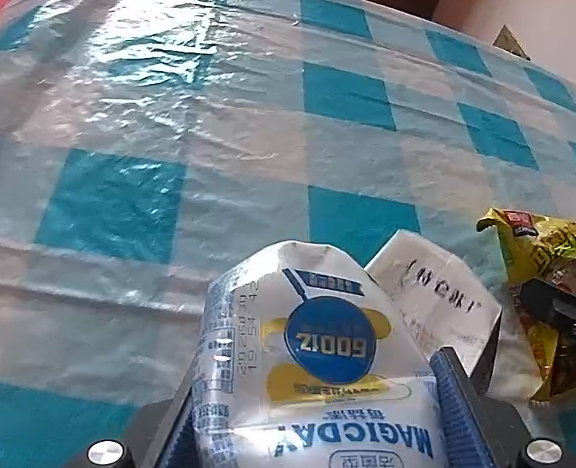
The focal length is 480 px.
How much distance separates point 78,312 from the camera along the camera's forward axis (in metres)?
0.154

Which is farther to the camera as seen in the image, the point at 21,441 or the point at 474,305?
the point at 474,305

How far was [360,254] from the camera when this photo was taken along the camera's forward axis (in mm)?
203

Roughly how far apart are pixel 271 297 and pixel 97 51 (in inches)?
8.27

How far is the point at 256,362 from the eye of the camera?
0.329ft

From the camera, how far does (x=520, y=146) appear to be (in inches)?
11.91

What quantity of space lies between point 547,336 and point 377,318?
0.123 m

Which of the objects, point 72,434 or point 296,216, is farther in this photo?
point 296,216

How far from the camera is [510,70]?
384 mm

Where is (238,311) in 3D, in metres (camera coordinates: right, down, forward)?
(-0.012, 0.018, 0.108)

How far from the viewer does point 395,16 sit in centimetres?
38.0

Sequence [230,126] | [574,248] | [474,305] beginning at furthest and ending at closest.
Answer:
[230,126] → [574,248] → [474,305]

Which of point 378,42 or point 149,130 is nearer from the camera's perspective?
point 149,130

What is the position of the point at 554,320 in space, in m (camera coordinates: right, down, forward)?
(0.113, 0.037, 0.176)

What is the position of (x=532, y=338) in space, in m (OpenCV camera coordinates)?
(0.113, 0.048, 0.195)

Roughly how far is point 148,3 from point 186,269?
216mm

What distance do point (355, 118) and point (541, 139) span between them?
16.4 centimetres

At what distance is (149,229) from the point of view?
184 mm

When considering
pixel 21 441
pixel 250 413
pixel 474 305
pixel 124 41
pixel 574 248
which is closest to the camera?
pixel 250 413

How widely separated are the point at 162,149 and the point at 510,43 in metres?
1.149

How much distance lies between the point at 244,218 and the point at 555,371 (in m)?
0.153

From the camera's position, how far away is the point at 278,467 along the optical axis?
0.081 meters

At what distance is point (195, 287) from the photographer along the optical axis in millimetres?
173
